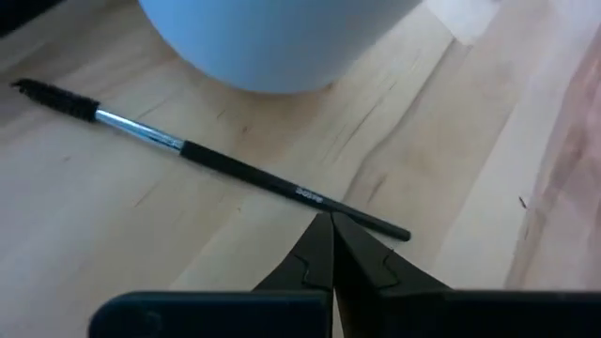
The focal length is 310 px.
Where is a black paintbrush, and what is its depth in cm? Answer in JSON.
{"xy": [236, 171], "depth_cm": 11.8}
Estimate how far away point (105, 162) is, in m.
0.11
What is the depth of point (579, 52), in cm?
21.7
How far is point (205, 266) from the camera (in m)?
0.11
